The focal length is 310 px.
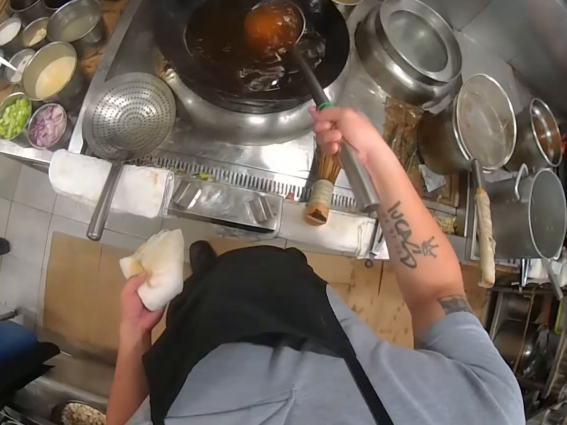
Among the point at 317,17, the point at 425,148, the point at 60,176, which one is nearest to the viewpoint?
the point at 60,176

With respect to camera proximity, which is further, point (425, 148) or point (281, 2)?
point (425, 148)

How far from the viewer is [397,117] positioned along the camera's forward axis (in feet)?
2.85

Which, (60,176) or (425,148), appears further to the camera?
(425,148)

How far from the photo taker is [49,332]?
109.8cm

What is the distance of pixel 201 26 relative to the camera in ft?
1.99

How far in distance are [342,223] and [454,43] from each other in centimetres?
71.4

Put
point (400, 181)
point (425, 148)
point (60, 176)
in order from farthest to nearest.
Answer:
point (425, 148) → point (60, 176) → point (400, 181)

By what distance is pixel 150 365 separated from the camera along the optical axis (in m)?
0.30

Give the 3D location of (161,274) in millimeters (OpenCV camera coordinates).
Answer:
(-211, 113, 506)

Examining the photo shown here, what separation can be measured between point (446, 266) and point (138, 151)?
2.212 ft

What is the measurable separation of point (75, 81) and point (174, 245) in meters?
0.53

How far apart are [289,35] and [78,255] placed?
1.33 metres

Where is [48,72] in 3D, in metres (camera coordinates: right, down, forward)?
(-0.595, -0.360, 0.565)

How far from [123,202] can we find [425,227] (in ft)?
1.96

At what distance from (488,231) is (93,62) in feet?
3.45

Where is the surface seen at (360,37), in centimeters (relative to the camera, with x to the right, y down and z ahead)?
(25.9, -53.2, 83.1)

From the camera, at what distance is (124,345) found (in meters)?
0.46

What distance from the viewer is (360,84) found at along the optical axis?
2.743ft

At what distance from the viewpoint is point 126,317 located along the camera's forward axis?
1.566ft

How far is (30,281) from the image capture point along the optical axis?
1.16 metres

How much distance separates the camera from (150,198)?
0.63m

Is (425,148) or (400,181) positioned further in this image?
(425,148)
